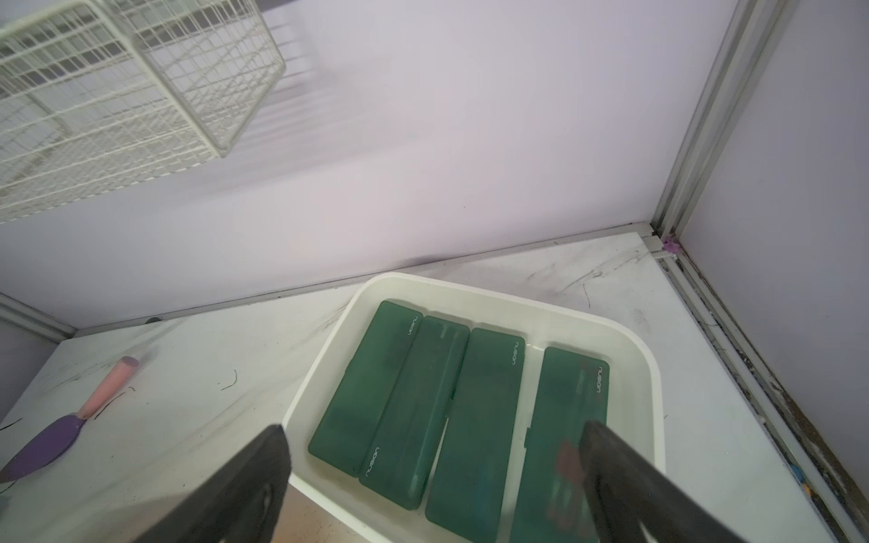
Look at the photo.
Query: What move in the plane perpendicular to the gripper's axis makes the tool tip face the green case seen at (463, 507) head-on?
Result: 31 mm to the right and 238 mm down
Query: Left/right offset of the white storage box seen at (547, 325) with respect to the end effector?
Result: 137 mm to the right
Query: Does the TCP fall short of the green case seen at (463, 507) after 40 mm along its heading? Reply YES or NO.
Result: YES
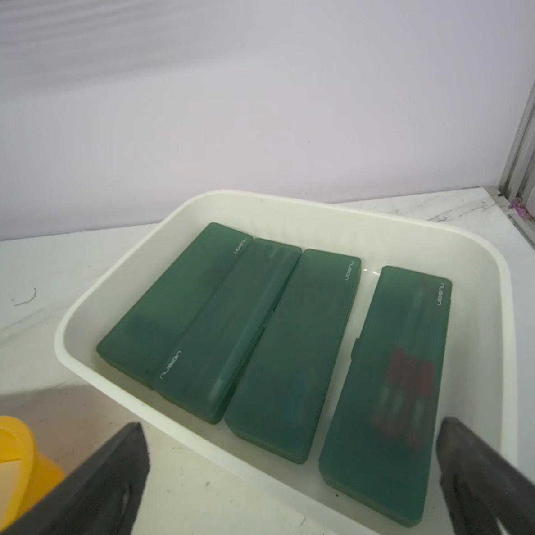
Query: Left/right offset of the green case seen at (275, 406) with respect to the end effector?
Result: 10 mm to the left
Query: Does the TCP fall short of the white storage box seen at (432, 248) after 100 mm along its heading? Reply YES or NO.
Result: YES
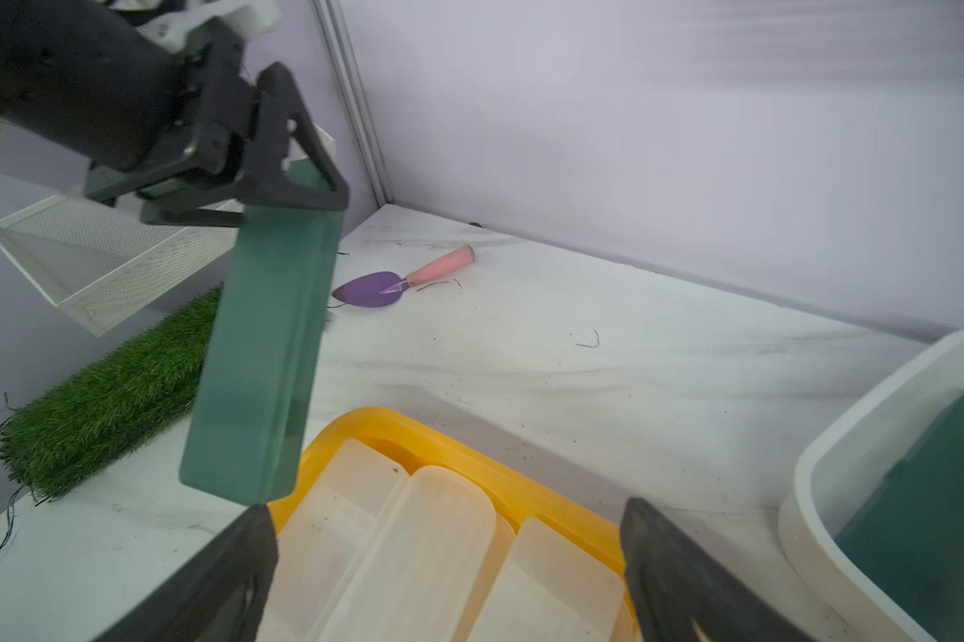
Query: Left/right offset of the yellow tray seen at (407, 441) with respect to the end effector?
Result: 31 mm to the left
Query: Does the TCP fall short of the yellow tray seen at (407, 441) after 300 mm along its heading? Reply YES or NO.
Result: NO
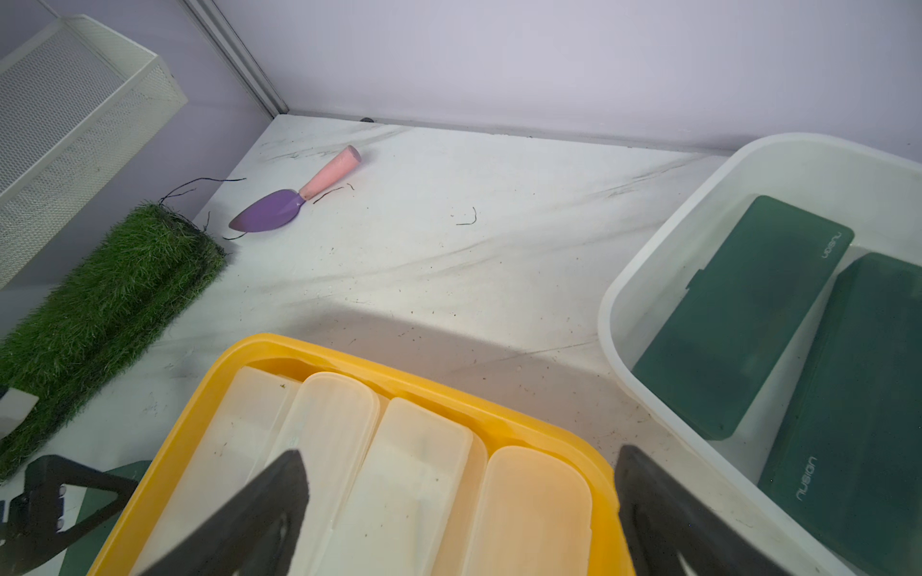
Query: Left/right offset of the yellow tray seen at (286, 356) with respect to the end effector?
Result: 155 mm to the left
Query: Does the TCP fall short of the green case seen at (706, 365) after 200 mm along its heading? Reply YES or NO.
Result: NO
